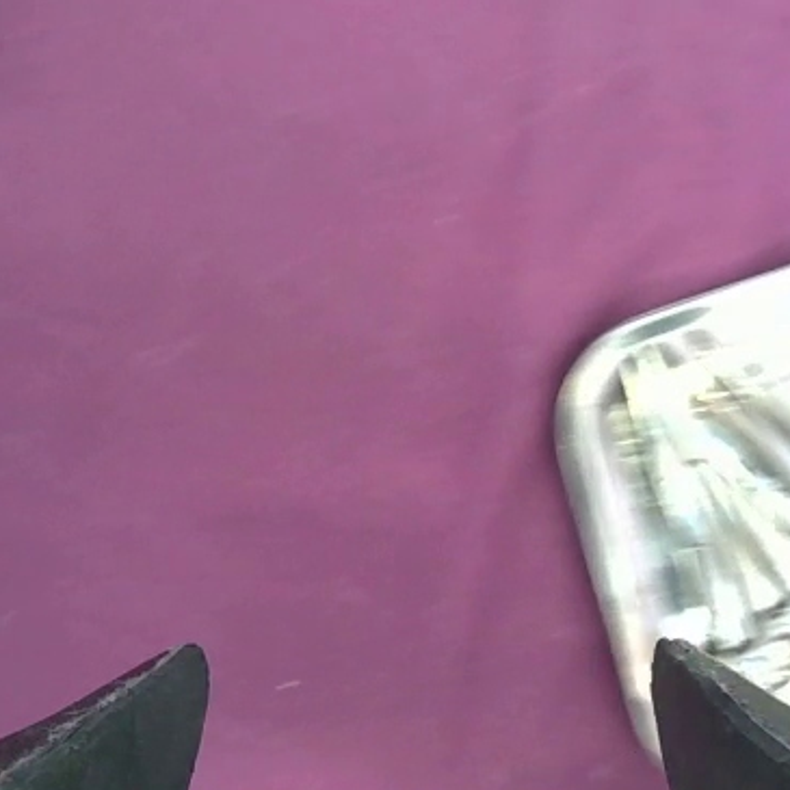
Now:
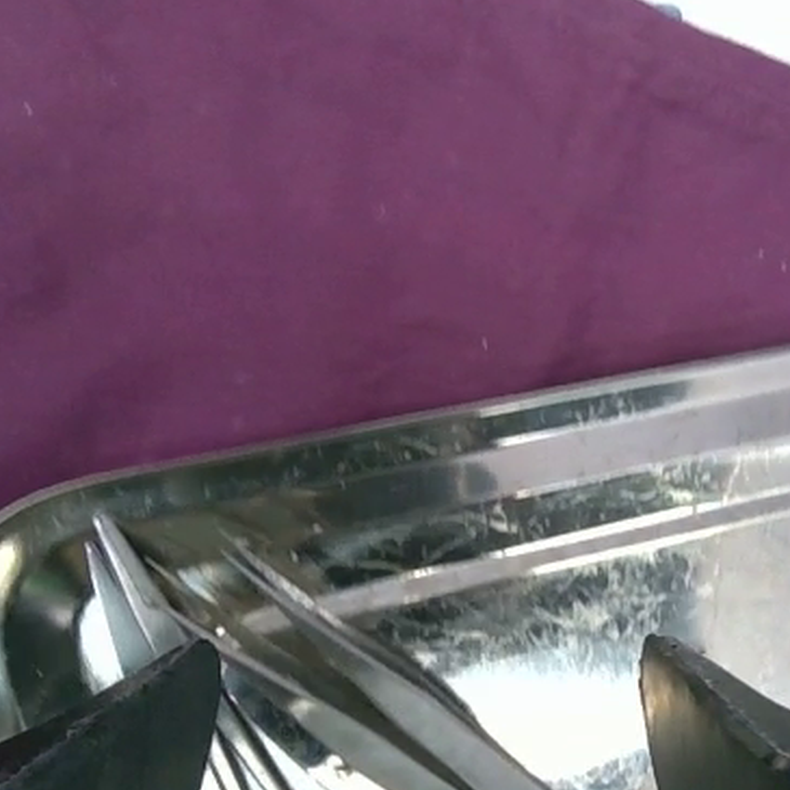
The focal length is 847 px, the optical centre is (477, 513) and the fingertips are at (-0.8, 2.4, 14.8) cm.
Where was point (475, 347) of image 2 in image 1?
out of view
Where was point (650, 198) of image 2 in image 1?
out of view
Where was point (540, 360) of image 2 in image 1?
out of view
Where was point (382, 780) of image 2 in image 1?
out of view
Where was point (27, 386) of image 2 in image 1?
[596, 261]
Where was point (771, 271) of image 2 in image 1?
out of view
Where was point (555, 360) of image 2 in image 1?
out of view
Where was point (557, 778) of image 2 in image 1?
out of view
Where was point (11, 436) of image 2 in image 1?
[588, 295]
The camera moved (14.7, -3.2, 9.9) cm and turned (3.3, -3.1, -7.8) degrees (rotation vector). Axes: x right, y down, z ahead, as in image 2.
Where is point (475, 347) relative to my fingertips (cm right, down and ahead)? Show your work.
In image 1: out of view, so can't triangulate
Depth ≈ 17.9 cm
Right of the camera = (x - centre x) × depth / focal length = (475 - 477) × 17.9 / 847 = 0.0 cm
Down from the camera = (y - centre y) × depth / focal length = (347 - 513) × 17.9 / 847 = -3.5 cm
From the fingertips = (right, down, depth) - fingertips = (0.0, -3.5, 17.9) - (-0.8, 2.4, 14.8) = (0.8, -5.9, 3.1) cm
Between the fingers? no
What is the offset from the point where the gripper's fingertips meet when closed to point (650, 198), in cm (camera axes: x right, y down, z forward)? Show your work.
In image 1: out of view, so can't triangulate
Depth ≈ 18.2 cm
Right of the camera = (x - centre x) × depth / focal length = (650 - 477) × 18.2 / 847 = 3.7 cm
Down from the camera = (y - centre y) × depth / focal length = (198 - 513) × 18.2 / 847 = -6.8 cm
From the fingertips = (right, down, depth) - fingertips = (3.7, -6.8, 18.2) - (-0.8, 2.4, 14.8) = (4.5, -9.2, 3.4) cm
Between the fingers? no
